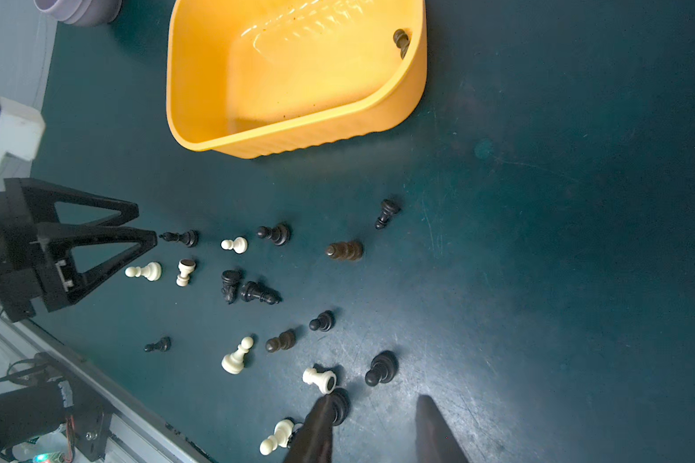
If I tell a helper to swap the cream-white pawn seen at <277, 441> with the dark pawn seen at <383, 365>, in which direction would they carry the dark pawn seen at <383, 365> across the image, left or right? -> left
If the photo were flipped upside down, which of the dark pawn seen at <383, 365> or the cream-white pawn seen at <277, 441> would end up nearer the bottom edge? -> the dark pawn
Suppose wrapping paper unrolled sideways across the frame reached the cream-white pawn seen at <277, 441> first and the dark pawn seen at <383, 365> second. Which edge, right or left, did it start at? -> left
